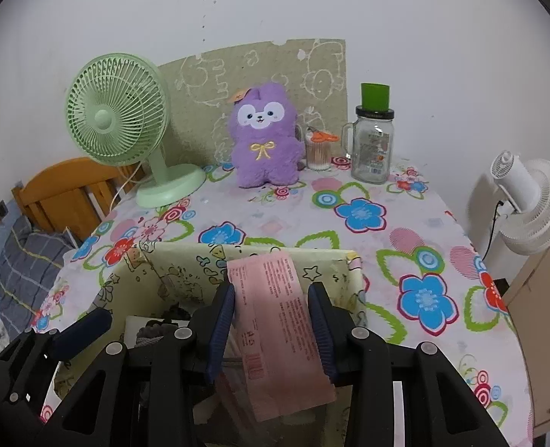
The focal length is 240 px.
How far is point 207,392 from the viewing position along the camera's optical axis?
0.388 ft

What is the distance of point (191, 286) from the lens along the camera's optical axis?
0.207 meters

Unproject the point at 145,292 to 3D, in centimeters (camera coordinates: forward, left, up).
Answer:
(19.5, 12.5, -6.6)

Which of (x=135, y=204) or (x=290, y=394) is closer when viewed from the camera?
(x=290, y=394)

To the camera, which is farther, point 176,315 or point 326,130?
point 326,130

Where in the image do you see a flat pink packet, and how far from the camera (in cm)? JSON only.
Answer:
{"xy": [276, 330], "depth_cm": 11.1}

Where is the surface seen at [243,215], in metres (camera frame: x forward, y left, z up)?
(0.388, 0.053, 0.013)

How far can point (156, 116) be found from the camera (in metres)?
0.330

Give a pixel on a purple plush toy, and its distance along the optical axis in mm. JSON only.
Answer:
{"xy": [265, 136], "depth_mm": 418}

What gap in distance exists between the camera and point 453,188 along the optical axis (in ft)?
1.829

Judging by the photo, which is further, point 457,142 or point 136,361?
point 457,142

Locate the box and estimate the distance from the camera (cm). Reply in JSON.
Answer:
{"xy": [181, 269], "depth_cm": 19.5}

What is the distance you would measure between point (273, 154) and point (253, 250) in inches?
11.36

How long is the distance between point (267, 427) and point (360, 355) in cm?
10.4

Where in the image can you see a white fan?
[527,201]

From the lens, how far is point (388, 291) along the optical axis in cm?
24.0

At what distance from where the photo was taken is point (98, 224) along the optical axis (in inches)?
28.70

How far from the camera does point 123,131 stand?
313mm

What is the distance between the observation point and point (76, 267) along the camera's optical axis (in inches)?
12.63

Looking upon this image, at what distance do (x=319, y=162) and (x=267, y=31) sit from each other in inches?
12.66

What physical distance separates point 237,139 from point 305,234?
0.801 feet
